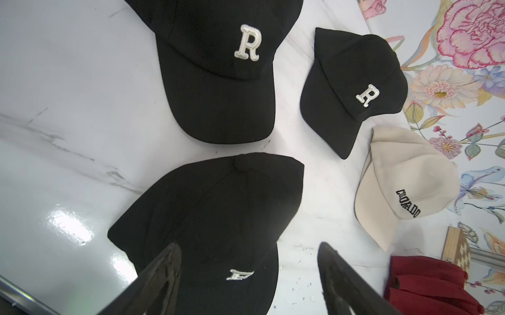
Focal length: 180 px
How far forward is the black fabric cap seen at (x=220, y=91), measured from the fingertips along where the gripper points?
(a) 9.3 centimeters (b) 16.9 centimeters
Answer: (b)
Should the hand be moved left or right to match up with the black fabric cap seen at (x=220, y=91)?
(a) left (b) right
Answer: (a)
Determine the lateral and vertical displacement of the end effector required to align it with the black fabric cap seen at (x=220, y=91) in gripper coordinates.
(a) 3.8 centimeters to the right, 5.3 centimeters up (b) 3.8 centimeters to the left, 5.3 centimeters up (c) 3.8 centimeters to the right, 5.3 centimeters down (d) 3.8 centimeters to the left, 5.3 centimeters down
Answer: (b)
